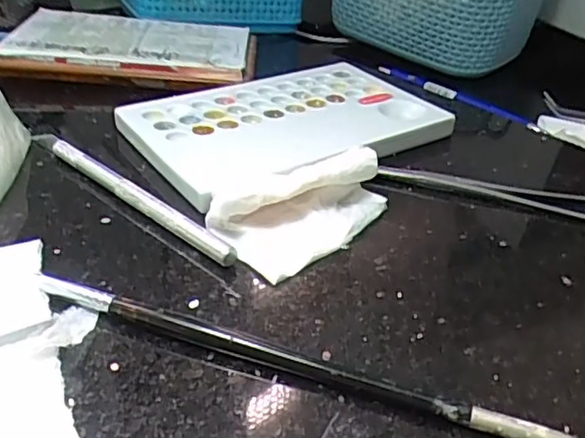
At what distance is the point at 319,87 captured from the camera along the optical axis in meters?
0.340

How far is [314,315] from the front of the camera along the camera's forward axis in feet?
0.654

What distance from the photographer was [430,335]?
195mm

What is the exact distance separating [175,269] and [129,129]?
0.340ft

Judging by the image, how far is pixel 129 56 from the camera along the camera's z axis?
357 millimetres

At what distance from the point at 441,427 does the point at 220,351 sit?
68 millimetres

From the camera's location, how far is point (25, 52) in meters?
0.346

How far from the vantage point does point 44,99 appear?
35.6cm

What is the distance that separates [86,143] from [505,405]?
0.297 meters

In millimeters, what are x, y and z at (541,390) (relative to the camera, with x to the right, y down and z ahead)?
(75, 51, 178)

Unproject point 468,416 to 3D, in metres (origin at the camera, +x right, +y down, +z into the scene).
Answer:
(0.048, 0.054, 0.164)

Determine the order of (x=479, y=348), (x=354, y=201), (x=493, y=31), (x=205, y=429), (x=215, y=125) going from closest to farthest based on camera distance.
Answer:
1. (x=205, y=429)
2. (x=479, y=348)
3. (x=354, y=201)
4. (x=215, y=125)
5. (x=493, y=31)

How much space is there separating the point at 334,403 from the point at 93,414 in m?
0.067

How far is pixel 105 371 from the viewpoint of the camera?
17.5cm

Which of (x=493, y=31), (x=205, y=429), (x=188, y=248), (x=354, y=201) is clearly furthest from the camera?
(x=493, y=31)

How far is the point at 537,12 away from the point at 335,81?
0.216 meters

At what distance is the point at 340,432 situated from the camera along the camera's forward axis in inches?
6.39

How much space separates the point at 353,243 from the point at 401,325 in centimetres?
4.6

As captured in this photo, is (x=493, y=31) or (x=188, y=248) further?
(x=493, y=31)

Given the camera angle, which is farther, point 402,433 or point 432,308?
point 432,308

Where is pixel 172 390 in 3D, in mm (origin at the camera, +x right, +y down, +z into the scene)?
(-34, 49, 171)

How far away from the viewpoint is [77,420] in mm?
160
